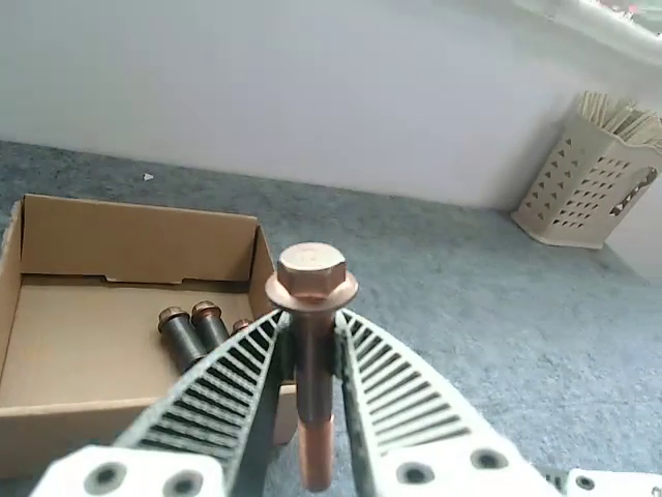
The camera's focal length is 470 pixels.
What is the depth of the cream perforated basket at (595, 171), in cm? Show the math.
True size ~ 16.2 cm
Edges: (554, 245), (618, 138)
Size in the image = sqrt((618 - 554)**2 + (245 - 138)**2) = 125 px
Distance = focal length * true size / size in the image = 470 * 16.2 / 125 = 60.9 cm
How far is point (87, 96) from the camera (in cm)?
41.3
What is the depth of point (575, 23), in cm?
49.0
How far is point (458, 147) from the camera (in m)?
0.581
